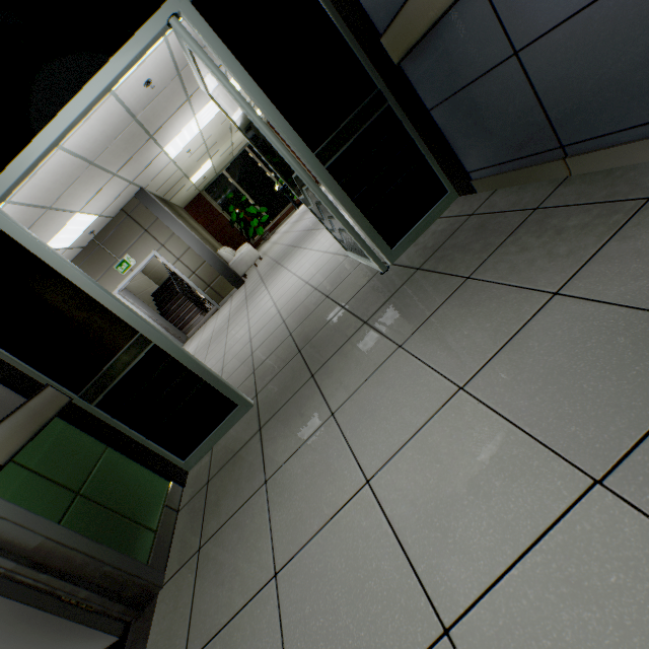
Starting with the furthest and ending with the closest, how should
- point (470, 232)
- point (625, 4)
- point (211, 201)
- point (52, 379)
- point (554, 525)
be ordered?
point (211, 201) > point (52, 379) > point (470, 232) > point (625, 4) > point (554, 525)

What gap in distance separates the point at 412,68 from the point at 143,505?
3.13 metres

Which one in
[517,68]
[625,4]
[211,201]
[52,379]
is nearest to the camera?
[625,4]

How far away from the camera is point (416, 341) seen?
162 cm

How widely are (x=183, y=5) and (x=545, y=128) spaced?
2059mm

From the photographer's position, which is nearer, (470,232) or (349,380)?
(349,380)

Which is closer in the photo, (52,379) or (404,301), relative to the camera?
(404,301)

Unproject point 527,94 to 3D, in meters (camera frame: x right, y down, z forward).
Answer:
(0.96, -1.09, 1.53)

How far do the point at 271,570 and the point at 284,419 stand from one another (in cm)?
85

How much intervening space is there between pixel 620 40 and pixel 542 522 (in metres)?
1.61

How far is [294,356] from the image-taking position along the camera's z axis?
104 inches

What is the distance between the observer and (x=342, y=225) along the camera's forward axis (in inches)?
92.9

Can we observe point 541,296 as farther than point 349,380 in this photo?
No

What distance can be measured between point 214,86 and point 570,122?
87.4 inches

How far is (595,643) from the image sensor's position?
601mm

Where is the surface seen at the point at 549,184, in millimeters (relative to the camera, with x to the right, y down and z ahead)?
(1213, -759, 1753)

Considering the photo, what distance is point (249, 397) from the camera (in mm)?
2715

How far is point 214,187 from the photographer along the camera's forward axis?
45.6 feet

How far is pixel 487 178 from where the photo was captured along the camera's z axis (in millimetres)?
2135

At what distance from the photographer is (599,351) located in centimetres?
96

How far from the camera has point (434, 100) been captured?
199 cm

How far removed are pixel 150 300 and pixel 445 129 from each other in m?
12.3

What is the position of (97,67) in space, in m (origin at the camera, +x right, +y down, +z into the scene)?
(-1.27, -1.44, 1.82)
